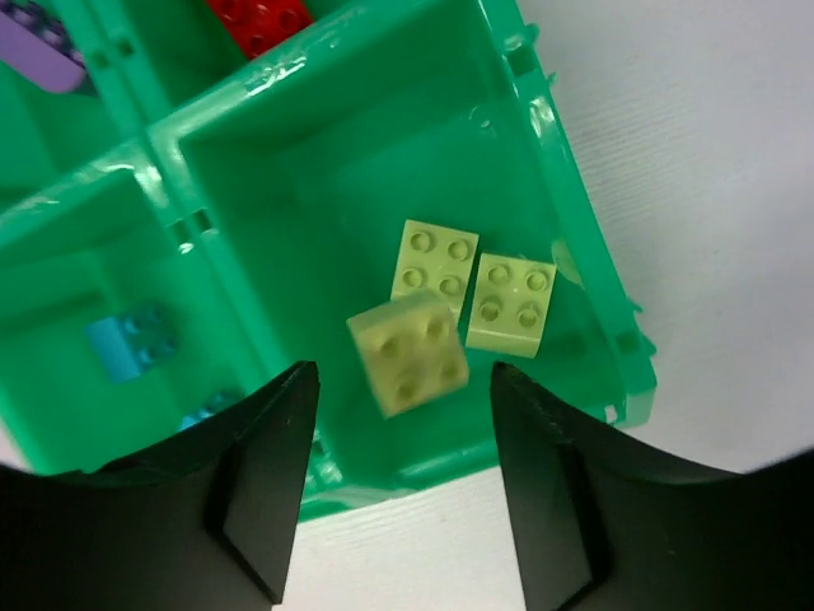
**The yellow-green lego @ column 513, row 287, left or right of the fingertips, and how much? Use metres.**
right: 0.046

**In the direction the gripper is pointing, how far off is the yellow-green lego @ column 513, row 287? Use metres. Leave out the unit.**
0.062

